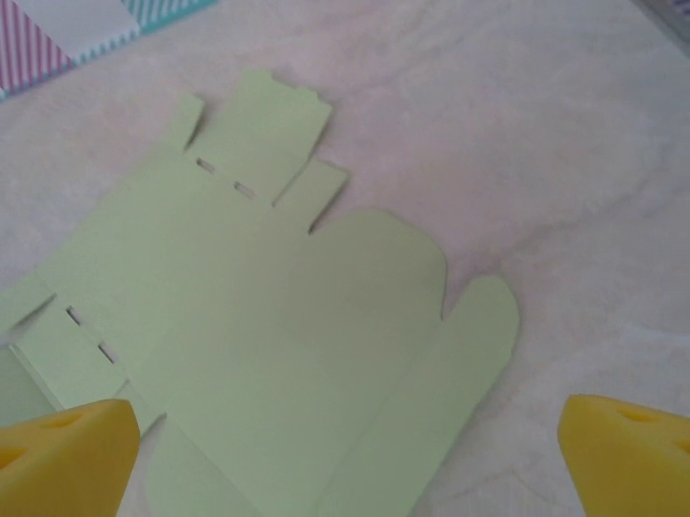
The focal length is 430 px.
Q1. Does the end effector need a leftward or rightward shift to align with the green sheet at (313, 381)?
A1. left

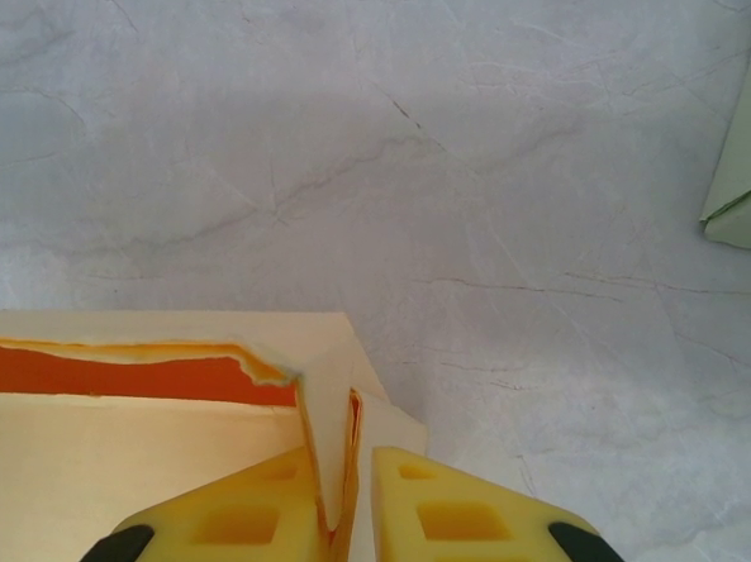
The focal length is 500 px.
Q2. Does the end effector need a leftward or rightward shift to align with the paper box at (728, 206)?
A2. right

